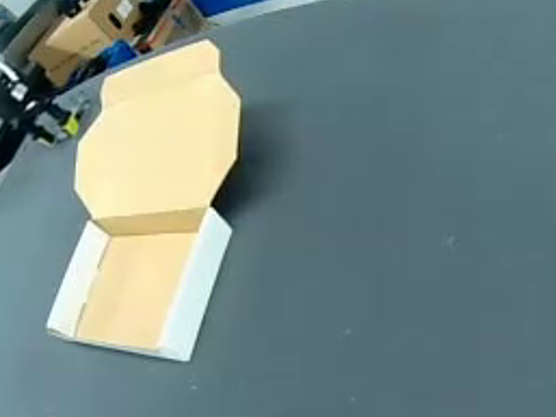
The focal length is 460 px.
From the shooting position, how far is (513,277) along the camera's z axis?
312 millimetres

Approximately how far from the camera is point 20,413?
0.487 metres

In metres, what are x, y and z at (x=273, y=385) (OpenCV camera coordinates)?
(-0.005, 0.143, 0.350)

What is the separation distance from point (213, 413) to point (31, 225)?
1.755 ft

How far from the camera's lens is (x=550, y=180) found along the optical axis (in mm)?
344

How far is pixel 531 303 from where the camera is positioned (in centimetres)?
29.4

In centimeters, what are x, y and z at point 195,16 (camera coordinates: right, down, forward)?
(-48.4, -112.1, 243.0)

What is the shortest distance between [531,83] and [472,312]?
10.43 inches

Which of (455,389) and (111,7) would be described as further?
(111,7)

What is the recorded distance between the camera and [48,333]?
1.747 ft

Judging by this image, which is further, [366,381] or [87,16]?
[87,16]

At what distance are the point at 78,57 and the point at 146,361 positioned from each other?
6.940 feet

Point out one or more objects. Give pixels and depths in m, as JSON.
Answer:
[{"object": "box", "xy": [148, 210], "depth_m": 0.480}]

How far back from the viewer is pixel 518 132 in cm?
38.5

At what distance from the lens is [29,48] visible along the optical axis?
206.0 cm

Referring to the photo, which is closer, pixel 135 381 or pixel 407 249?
pixel 407 249

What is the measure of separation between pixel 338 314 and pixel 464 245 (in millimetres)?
118

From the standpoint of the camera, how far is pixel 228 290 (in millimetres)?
426
